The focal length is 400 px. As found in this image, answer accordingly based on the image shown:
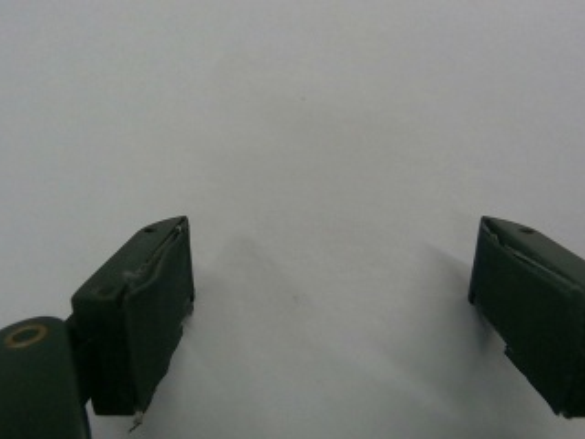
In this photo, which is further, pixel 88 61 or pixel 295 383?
pixel 88 61

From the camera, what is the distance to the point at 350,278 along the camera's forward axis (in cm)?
10.9

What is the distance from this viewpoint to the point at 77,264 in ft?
0.368

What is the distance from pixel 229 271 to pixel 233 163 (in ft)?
0.120

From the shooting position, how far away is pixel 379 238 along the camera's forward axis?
0.115m

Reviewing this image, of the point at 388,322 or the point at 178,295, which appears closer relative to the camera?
the point at 178,295

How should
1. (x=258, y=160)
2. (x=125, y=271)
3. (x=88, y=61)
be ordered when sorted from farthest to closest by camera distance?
(x=88, y=61) > (x=258, y=160) > (x=125, y=271)

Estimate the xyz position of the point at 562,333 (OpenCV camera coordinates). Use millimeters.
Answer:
(44, 19, 63)

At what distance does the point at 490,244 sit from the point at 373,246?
0.037m

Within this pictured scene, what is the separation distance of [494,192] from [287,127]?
69mm

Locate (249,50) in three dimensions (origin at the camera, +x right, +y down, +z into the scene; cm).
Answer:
(-1.7, -6.5, 15.4)

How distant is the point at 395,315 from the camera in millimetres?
104

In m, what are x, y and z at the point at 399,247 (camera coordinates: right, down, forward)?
(0.031, 0.008, 0.114)

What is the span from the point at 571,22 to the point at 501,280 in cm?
15.0

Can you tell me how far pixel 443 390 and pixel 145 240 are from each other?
0.078m

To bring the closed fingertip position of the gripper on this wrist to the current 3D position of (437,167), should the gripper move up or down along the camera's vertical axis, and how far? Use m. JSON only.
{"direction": "up", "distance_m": 0.023}

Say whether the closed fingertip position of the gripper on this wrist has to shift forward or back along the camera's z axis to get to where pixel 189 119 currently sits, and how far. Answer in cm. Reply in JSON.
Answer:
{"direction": "forward", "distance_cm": 2.4}

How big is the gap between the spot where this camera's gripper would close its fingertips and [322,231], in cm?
0.5

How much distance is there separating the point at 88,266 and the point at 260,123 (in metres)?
0.069

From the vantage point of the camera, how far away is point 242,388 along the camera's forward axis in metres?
0.097

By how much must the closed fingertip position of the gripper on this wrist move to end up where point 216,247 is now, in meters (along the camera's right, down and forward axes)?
(-0.032, 0.002, 0.002)

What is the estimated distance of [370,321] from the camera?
0.104 meters

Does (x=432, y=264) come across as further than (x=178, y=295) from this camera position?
Yes

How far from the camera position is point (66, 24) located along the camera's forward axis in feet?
0.531

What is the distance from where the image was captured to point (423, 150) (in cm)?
13.0

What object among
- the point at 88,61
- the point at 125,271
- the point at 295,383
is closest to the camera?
the point at 125,271

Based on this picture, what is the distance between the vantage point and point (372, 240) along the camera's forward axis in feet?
0.376
